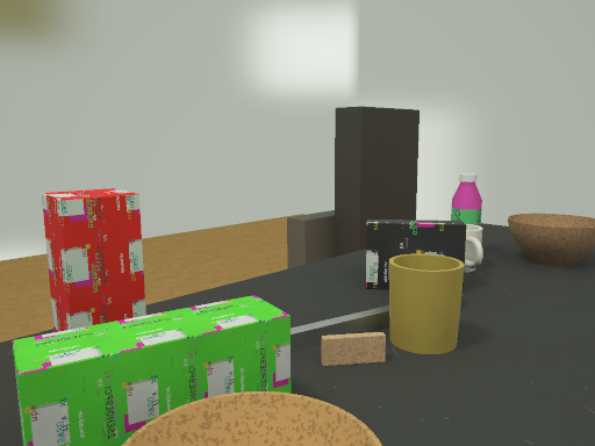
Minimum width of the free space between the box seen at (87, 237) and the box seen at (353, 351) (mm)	166
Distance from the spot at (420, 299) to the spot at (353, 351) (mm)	84
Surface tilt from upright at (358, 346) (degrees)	0
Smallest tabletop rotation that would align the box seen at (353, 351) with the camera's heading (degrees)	82
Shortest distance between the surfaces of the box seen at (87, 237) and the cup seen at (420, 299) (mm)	247
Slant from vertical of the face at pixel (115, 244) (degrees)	0
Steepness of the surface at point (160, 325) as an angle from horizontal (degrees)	0
